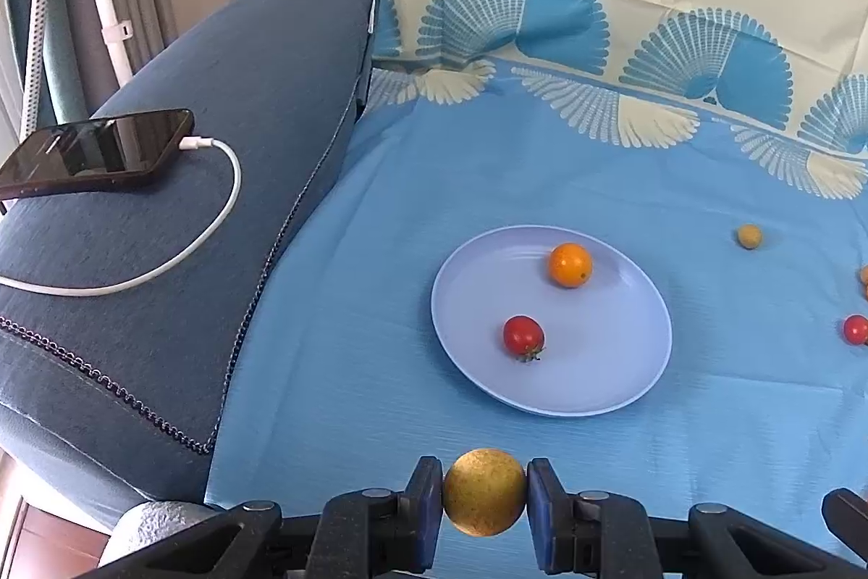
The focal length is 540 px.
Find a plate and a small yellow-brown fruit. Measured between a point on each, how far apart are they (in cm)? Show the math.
Plate: at (609, 328), depth ≈ 44.4 cm
Small yellow-brown fruit: at (484, 488), depth ≈ 13.0 cm
Difference across the image ≈ 11.3 cm
Depth difference = 44.4 − 13.0 = 31.4 cm
Total distance = √(difference across the image² + depth difference²) = √(11.3² + 31.4²) = 33.4 cm
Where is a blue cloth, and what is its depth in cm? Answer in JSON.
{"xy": [761, 417], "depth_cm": 40.9}
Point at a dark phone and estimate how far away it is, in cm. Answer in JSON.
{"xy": [118, 151], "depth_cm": 28.1}
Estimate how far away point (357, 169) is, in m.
0.51
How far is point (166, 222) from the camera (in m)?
0.28
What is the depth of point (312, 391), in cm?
37.1
